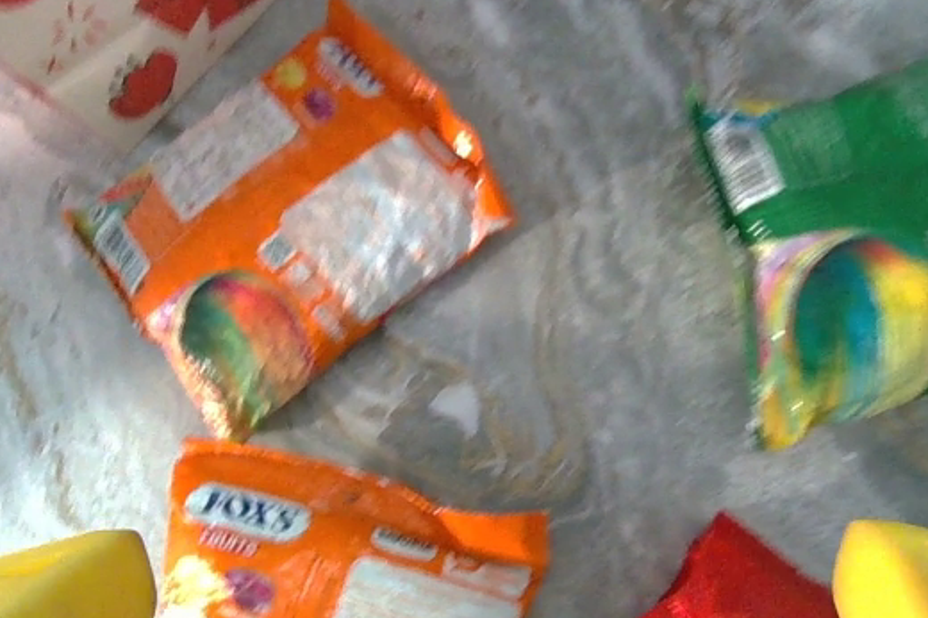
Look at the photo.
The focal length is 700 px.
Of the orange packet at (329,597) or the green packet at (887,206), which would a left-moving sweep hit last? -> the orange packet
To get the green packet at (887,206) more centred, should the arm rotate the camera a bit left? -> no
